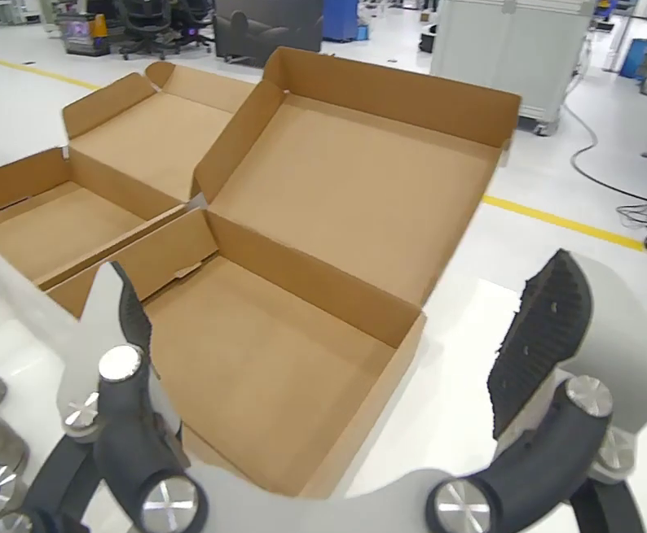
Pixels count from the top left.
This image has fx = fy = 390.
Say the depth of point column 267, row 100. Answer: The camera is 51.5 cm from point column 267, row 100.
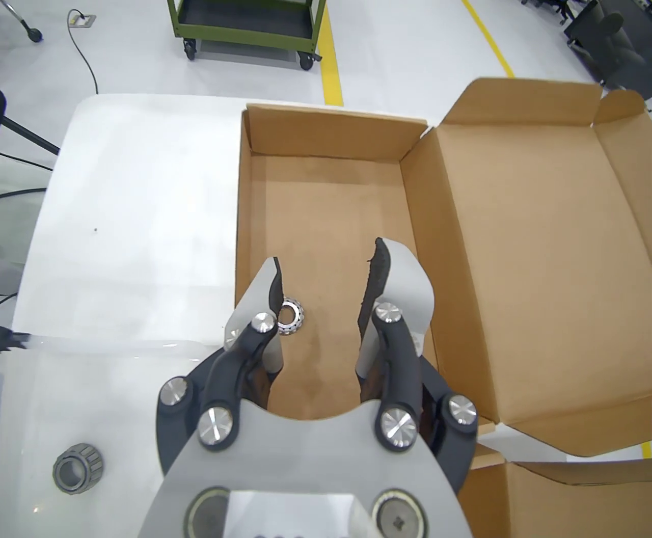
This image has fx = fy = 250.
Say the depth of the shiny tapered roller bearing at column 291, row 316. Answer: The camera is 25.1 cm from the shiny tapered roller bearing at column 291, row 316.
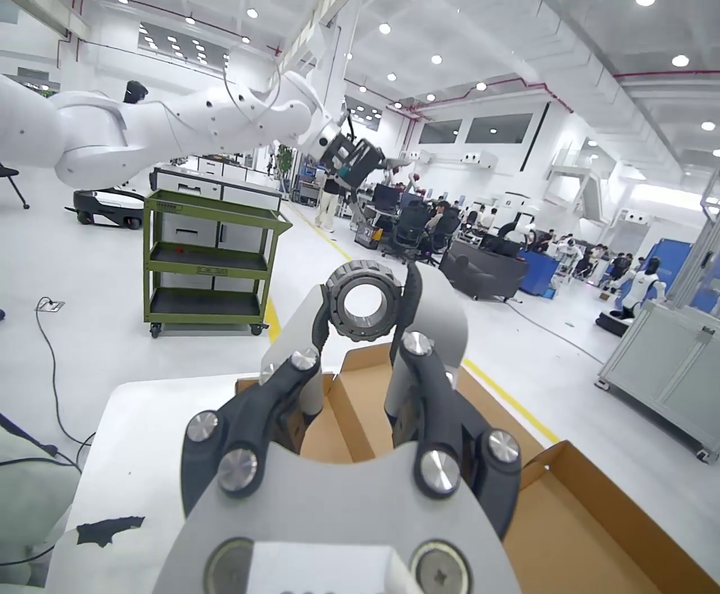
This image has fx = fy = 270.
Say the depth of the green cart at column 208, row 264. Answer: The camera is 150.4 cm from the green cart at column 208, row 264.
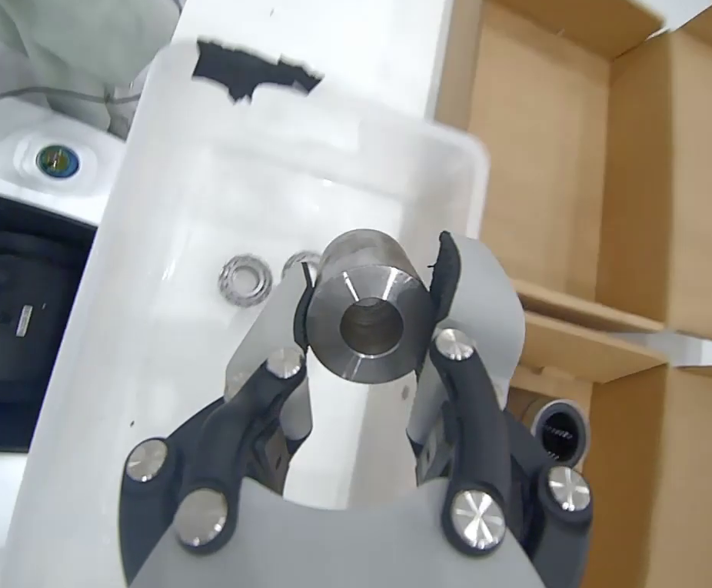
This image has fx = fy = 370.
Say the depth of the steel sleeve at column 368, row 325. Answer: The camera is 11.4 cm from the steel sleeve at column 368, row 325.
